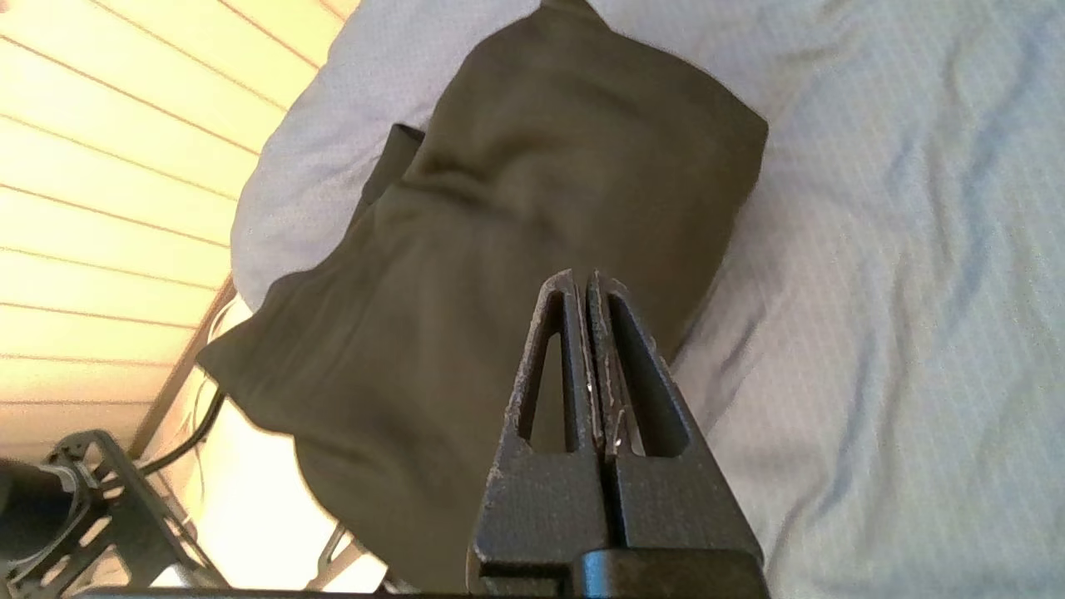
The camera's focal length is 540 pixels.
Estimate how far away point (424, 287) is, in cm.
29.9
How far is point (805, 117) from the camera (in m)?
0.318
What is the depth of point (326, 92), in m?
0.494
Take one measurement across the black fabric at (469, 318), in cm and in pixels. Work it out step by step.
True size: about 31.1 cm
Opposite edges: (313, 492), (695, 68)
Size in pixels = sqrt((695 - 313)^2 + (492 - 68)^2) = 571 px
